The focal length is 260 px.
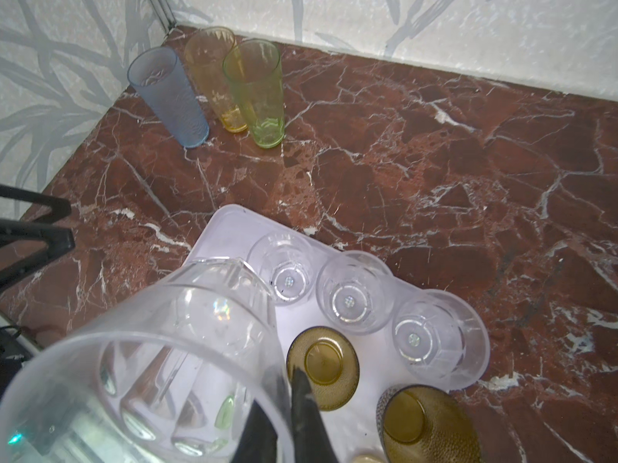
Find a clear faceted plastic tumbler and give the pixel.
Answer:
(143, 361)

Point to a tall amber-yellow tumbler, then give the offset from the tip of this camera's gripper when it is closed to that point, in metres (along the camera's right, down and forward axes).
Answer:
(212, 76), offset (-0.138, -0.274, 0.294)

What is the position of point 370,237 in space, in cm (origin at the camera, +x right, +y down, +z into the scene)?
(8.9, 0.8, 40.3)

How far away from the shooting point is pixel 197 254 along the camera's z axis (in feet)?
1.33

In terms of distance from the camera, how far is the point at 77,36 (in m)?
0.52

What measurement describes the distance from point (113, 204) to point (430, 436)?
0.58m

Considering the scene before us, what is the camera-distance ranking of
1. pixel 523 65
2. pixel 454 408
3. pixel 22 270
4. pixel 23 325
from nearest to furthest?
pixel 22 270, pixel 454 408, pixel 23 325, pixel 523 65

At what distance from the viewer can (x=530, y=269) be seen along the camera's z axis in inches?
14.75

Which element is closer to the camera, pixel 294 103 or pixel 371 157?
pixel 371 157

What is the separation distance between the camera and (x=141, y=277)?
401mm

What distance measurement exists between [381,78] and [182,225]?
0.45m

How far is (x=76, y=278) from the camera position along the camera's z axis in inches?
16.02

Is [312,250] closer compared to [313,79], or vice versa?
[312,250]

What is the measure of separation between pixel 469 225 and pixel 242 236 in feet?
1.10

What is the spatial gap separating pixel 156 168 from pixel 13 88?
1.053ft

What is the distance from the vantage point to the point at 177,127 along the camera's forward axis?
44.4 centimetres

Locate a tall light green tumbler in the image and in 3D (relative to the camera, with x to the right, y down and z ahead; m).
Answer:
(256,92), at (-0.075, -0.183, 0.362)

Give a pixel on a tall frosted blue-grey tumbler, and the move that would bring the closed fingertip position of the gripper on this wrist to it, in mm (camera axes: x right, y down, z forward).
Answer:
[167,96], offset (-211, -250, 296)

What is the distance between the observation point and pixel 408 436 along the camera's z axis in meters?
0.30

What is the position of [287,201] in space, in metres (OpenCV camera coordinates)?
(-0.039, -0.047, 0.435)

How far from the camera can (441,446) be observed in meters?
0.27
